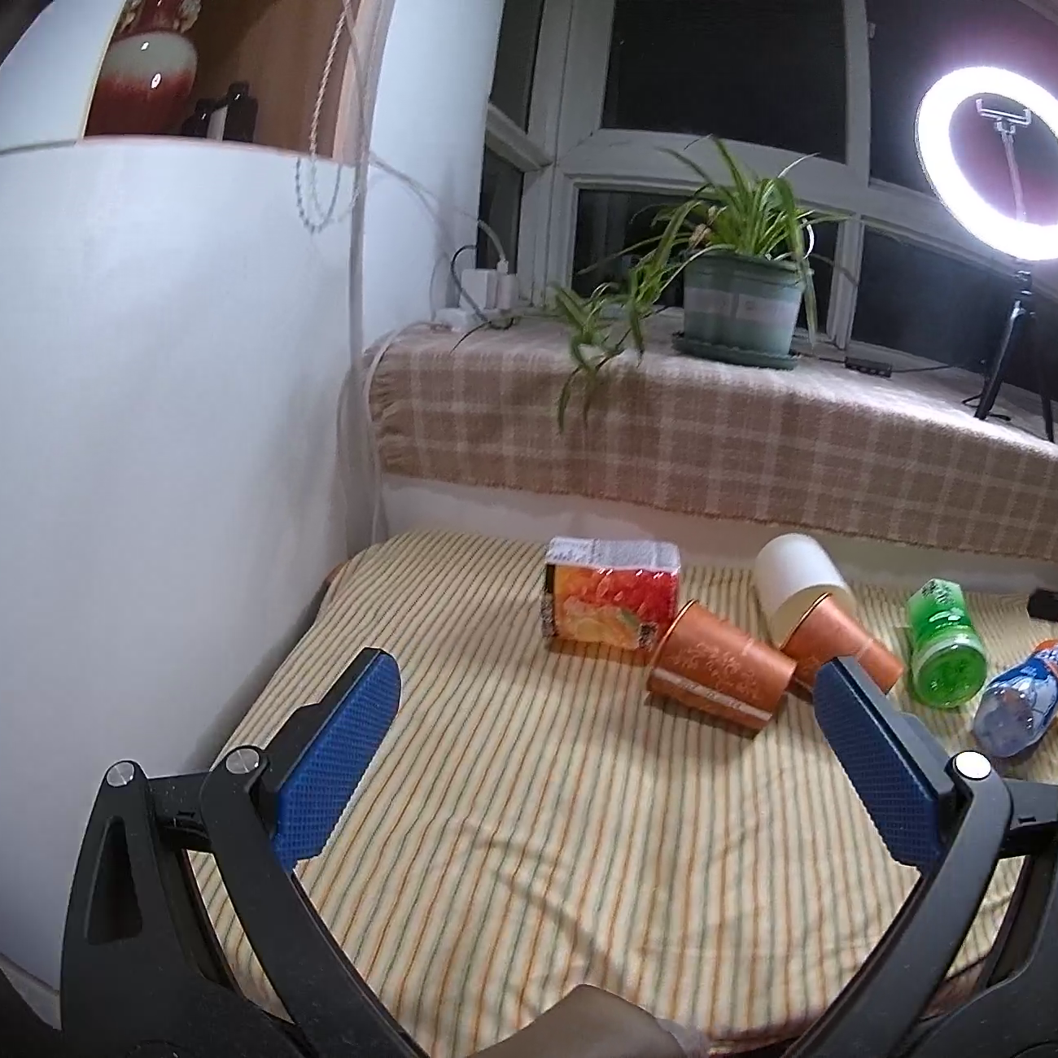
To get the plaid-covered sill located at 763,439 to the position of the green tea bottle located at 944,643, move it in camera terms 0.113 metres right, 0.163 metres down and 0.124 metres back.
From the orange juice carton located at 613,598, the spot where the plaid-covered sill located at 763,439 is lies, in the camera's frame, 0.136 metres right, 0.124 metres up and 0.088 metres forward.
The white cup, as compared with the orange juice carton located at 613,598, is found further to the right in the image.
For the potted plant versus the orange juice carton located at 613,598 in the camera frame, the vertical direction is up.
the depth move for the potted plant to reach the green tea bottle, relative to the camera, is closer
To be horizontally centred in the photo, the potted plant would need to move left.
